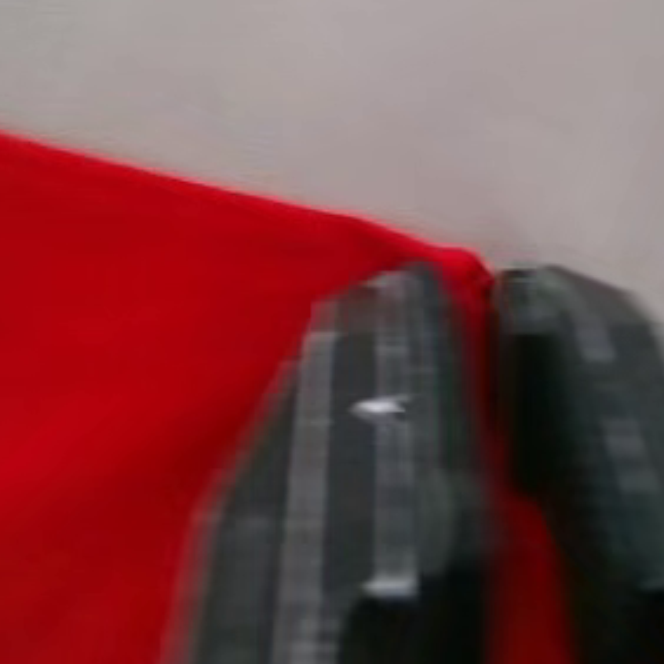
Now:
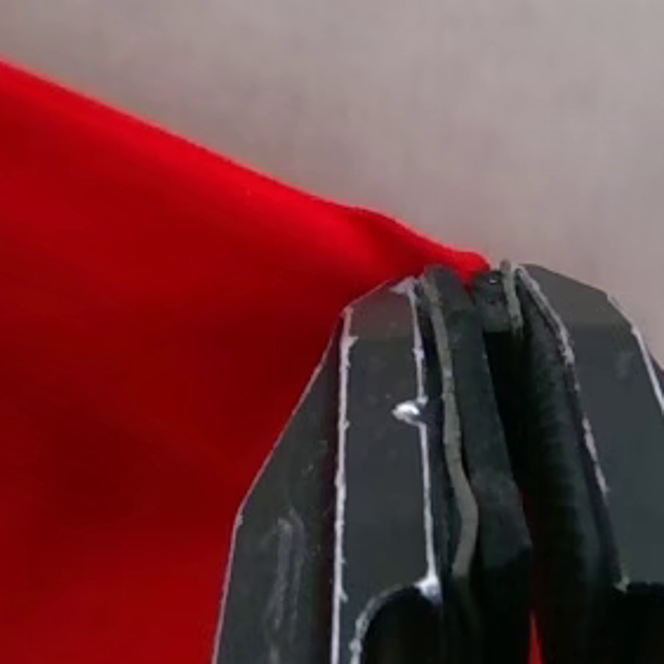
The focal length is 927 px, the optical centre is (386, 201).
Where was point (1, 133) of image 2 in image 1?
moved
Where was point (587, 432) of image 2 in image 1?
on the gripper
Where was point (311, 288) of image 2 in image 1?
moved
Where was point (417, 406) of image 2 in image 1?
on the gripper
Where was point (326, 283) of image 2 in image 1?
moved
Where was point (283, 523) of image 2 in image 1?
on the gripper
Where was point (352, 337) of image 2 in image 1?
on the gripper
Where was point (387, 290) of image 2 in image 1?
on the gripper
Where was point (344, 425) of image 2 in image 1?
on the gripper
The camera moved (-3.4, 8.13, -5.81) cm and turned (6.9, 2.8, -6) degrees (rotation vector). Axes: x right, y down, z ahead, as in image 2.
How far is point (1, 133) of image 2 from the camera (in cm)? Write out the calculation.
In image 1: it moved, so can't triangulate
Depth ≈ 11.0 cm
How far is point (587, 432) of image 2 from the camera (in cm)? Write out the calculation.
In image 1: it moves with the camera, so can't triangulate
Depth ≈ 6.5 cm
